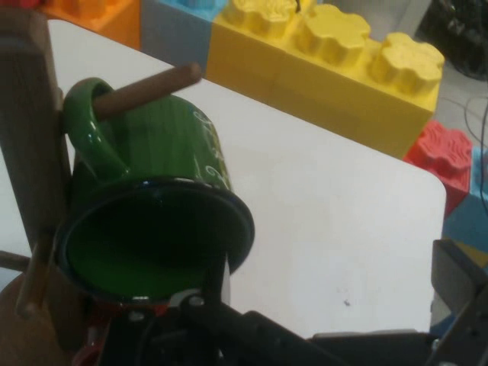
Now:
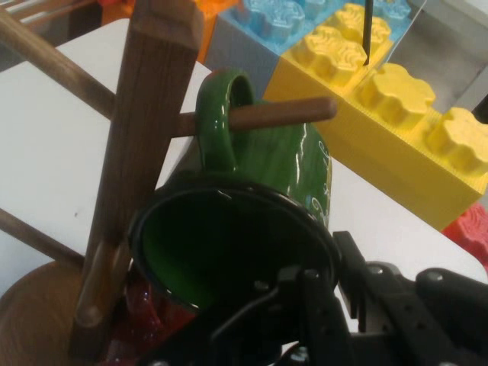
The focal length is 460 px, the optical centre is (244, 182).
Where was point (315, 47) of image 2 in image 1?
[243, 5]
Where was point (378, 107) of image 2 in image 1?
[318, 51]
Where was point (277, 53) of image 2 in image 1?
[209, 19]
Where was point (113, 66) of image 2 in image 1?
hidden
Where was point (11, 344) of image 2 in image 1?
[3, 356]
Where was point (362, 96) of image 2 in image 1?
[300, 43]
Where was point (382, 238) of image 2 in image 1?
[337, 176]
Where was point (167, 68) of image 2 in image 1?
[21, 76]
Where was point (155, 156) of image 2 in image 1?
[50, 156]
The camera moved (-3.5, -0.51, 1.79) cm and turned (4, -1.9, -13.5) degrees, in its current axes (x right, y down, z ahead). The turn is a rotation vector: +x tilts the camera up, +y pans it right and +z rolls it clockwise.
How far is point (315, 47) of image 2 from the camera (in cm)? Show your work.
Match in image 1: (243, 5)
Lens distortion: small
With the camera's turn undone = (243, 5) rotated by (-4, 1.9, 13.5) degrees = (295, 47)
Parallax in x = 295 - 315 = -20 px
Pixels from centre = 295 - 244 = 51 px
Depth = (focal length · move right - pixels from centre · move ahead) / parallax = (460 · (-3.5) - 51 · 1.79) / (-20) = (-1610 - 91.29) / (-20) = -1701.29 / (-20) = 85.1 cm
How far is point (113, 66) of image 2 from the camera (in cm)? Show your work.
Match in image 1: hidden, so can't triangulate
Estimated depth ≈ 58.7 cm
